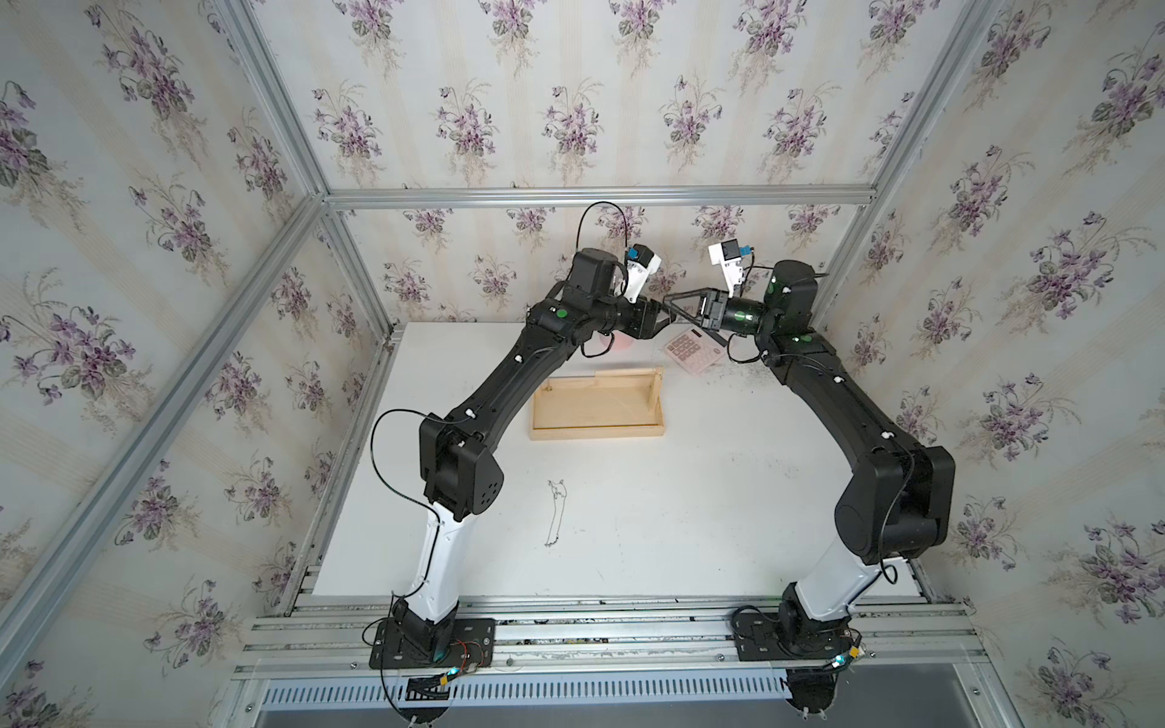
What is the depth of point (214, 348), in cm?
65.6
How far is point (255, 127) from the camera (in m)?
0.779
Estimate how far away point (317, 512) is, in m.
0.933
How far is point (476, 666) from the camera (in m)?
0.718
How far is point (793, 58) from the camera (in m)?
0.805
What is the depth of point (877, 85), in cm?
83.0
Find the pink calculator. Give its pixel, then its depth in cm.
(693, 349), 115.9 cm
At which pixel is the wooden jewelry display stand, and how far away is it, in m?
(628, 403), 1.067 m
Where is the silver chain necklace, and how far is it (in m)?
(559, 492), 0.922 m
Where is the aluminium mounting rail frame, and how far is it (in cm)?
(299, 650), 75.1 cm
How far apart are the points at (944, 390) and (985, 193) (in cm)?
34.8
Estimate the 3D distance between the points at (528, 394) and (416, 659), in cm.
46.0
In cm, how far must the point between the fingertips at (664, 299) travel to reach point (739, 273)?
12.6
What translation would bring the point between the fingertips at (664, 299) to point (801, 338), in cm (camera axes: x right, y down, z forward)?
18.1, 7.3, -11.0
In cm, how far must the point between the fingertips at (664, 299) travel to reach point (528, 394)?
31.2
